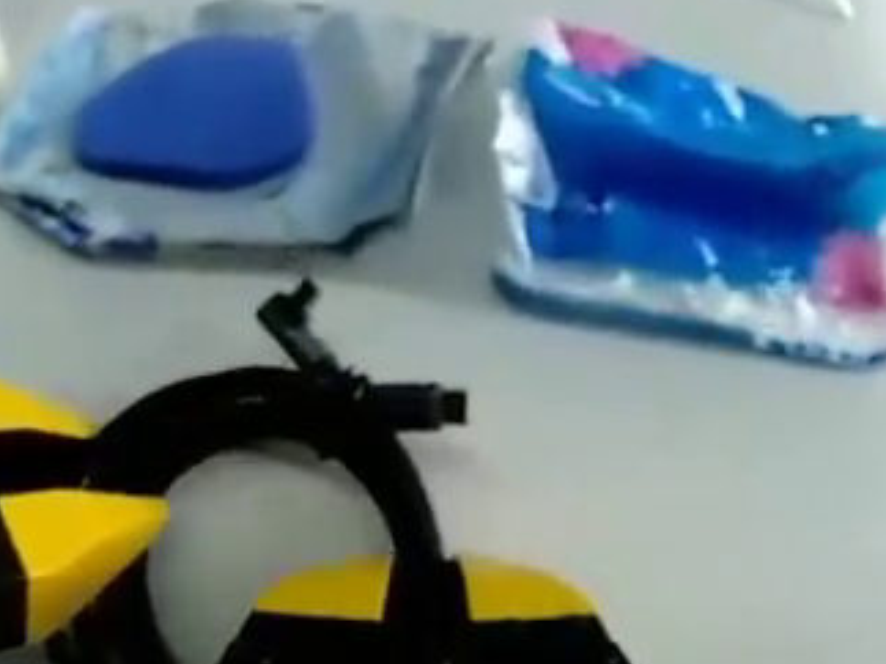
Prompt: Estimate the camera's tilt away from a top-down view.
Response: Approx. 26°

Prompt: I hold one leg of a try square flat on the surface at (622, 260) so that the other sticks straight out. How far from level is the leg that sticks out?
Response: Approx. 83°

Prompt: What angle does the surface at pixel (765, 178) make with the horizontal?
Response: Approx. 69°

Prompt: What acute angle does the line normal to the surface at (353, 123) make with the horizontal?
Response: Approx. 85°

